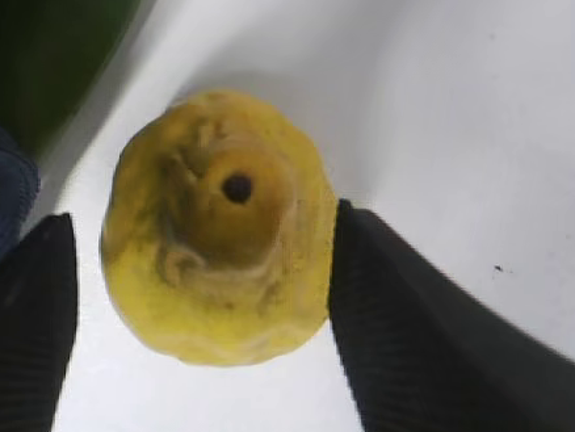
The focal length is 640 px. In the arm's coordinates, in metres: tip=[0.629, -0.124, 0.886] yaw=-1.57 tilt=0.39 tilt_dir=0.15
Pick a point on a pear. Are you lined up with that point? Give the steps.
Pear: pixel (221, 246)
Where the gripper would land: (209, 235)
Gap right in the image ~ 0.002 m
Gap up in the image ~ -0.003 m
Image right, in the arm's axes = (cos(yaw), sin(yaw)) = (cos(-1.57), sin(-1.57)) = (0.001, -1.000)
Image up, in the arm's axes = (-sin(yaw), cos(yaw)) = (1.000, 0.001)
Move = gap right * image right + gap up * image up = 0.002 * (0.001, -1.000) + (-0.003) * (1.000, 0.001) = (-0.003, -0.002) m
Target = tip + move = (0.629, -0.124) + (-0.003, -0.002) = (0.626, -0.126) m
Distance to move = sqrt((-0.003)**2 + (-0.002)**2) = 0.004 m
Lined up (within 0.02 m)? 0.004 < 0.02, so yes
